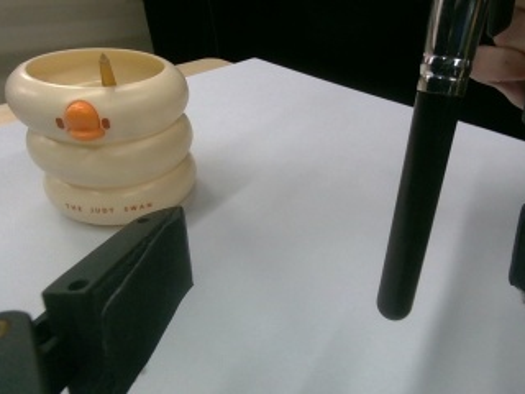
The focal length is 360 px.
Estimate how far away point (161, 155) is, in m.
0.24
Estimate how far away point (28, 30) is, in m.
1.26
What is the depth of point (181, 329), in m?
0.20
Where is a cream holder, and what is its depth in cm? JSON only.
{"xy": [109, 138], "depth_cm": 20.9}
